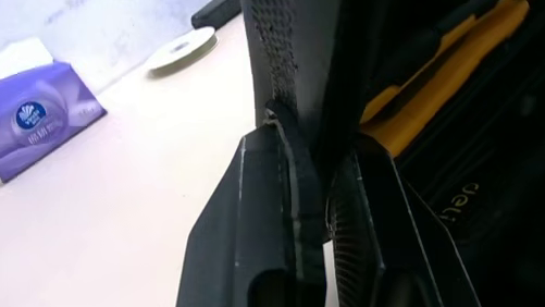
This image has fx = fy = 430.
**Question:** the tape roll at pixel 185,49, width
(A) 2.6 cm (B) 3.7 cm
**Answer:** (B)

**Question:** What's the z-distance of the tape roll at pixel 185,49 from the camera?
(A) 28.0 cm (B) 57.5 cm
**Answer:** (B)

